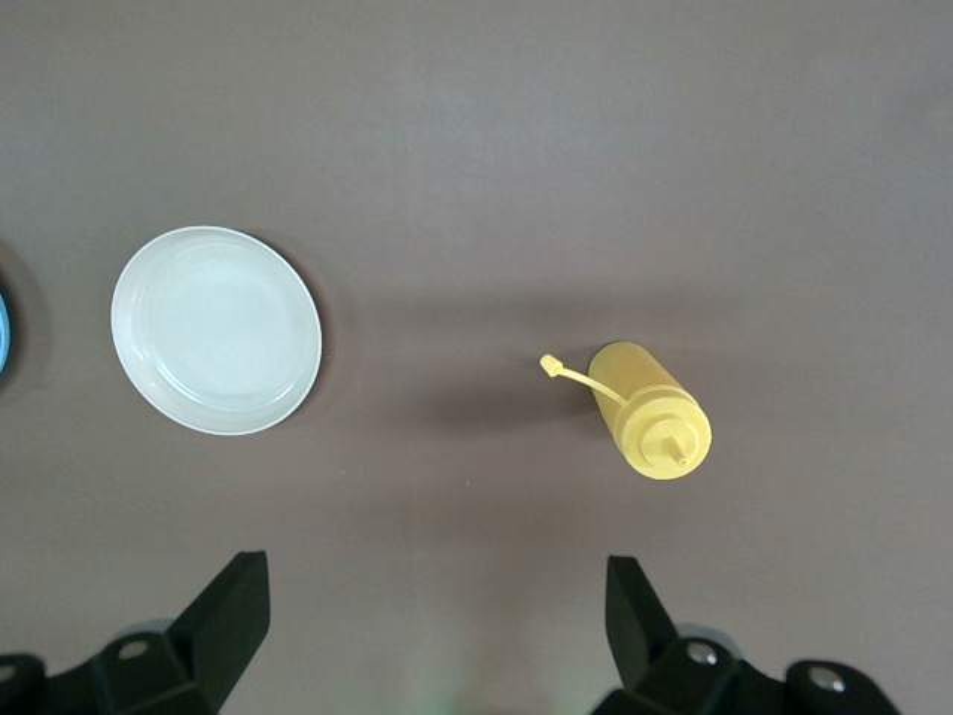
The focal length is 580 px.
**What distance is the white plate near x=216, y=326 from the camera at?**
approximately 55.1 cm

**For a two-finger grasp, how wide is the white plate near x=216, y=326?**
approximately 19.8 cm

